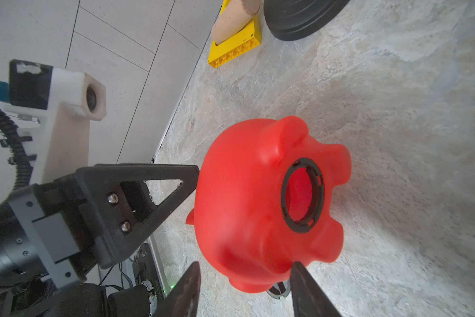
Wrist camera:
Quick sanity check: is the red piggy bank closer than 10 mm to the end effector tips? Answer yes or no. -> No
